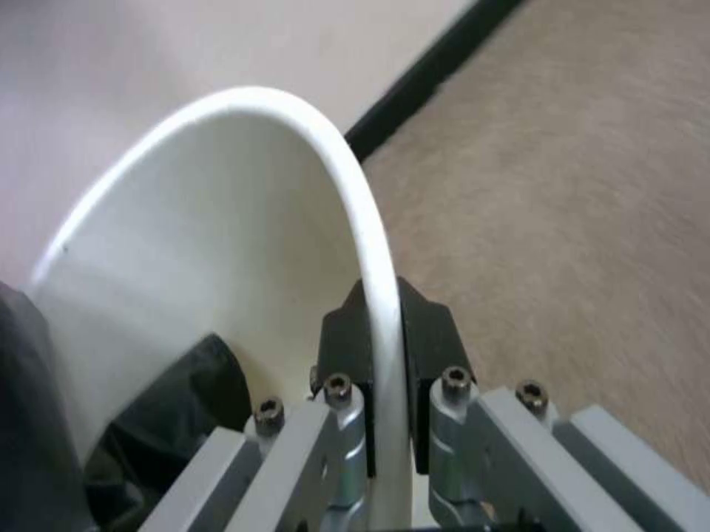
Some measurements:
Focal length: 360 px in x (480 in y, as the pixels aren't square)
**How far off is the surface at [705, 151] from the surface at [160, 24]? Roughly is fine.**
21 in

**I'd like to know the distance between the surface at [327, 65] and the surface at [376, 42]. Roughly is fine.**
3 in

**Depth estimate for the surface at [376, 42], please. Roughly is fine.**
19 in

**Range to the surface at [705, 151]? Roughly is fine.**
14 in

**Taking the surface at [505, 307] as the reference, how far behind it is the surface at [345, 86] in depth? Roughly is fine.**
5 in

**does the surface at [160, 24] sit further than 8 in away from the lens**
Yep

**From the camera, how far is the surface at [327, 65]? Roughly is fine.**
18 in

**Could you estimate how far the surface at [66, 99] is from the camera? Roughly is fine.**
13 in

